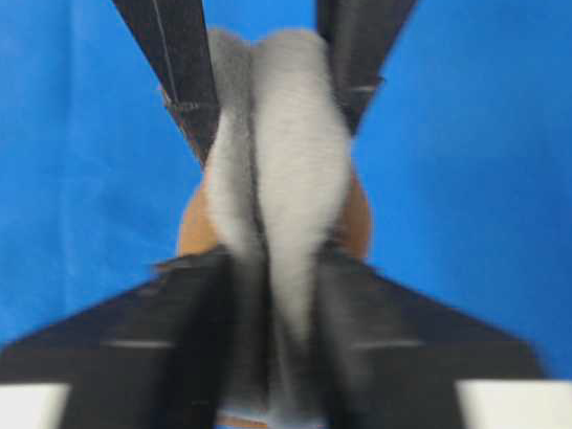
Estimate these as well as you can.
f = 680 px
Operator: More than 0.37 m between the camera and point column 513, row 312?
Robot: no
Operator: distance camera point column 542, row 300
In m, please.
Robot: Maybe 0.298 m.
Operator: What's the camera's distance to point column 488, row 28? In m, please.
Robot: I'd say 0.364 m.
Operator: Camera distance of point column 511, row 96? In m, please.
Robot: That's 0.345 m.
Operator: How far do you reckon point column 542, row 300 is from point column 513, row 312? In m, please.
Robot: I'd say 0.014 m.
